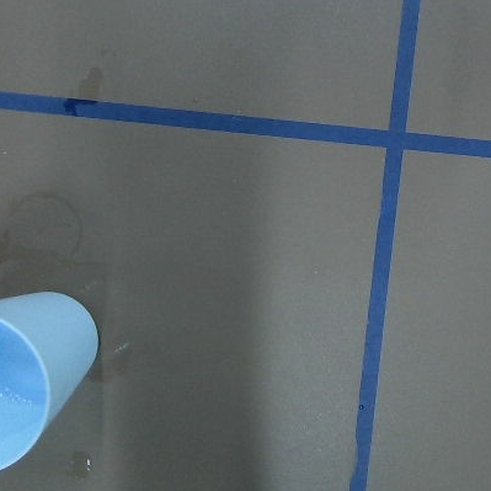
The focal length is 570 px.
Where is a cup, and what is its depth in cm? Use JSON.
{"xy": [15, 356], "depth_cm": 32.7}
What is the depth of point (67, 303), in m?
0.320
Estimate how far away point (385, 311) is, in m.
0.337
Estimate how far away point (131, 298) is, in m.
0.334
